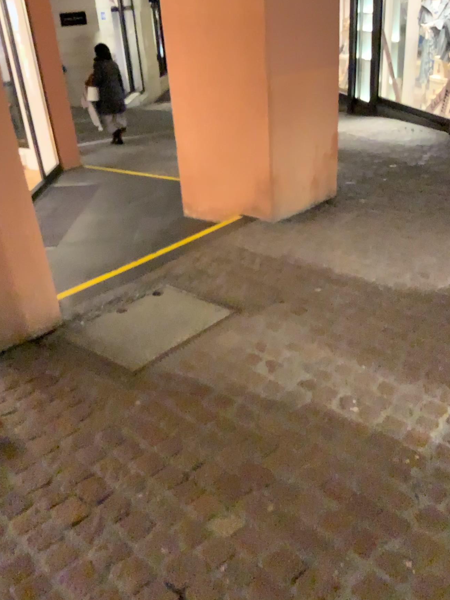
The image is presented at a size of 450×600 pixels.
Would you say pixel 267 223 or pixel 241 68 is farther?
pixel 267 223

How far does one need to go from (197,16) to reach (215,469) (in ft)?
10.8

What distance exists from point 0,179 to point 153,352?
1.03 m

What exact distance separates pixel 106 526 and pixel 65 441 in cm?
45

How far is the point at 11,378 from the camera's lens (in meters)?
2.40

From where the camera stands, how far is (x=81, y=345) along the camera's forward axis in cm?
268

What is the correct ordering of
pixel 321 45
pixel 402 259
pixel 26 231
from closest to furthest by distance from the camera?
pixel 26 231 < pixel 402 259 < pixel 321 45

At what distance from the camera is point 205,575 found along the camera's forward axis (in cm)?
152

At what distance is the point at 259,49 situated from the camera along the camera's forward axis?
368cm

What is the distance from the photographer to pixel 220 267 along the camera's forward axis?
3478mm

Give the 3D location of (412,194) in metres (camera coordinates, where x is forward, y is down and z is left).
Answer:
(4.80, -0.91, -1.62)

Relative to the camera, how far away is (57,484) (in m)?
1.82

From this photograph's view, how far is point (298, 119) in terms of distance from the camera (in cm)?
414

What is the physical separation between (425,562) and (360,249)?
2.44 m

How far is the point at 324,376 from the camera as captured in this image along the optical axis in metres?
2.38

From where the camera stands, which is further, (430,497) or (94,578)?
(430,497)

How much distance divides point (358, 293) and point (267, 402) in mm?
1128

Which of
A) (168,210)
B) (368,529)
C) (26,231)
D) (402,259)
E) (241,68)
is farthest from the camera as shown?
(168,210)

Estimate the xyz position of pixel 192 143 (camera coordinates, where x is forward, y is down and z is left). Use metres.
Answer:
(4.43, -1.26, 0.26)

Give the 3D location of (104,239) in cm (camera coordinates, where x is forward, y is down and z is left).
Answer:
(445, -49, 97)

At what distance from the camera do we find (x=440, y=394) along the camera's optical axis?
7.39 feet

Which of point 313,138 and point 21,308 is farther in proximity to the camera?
point 313,138

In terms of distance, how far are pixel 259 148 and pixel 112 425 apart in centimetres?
256
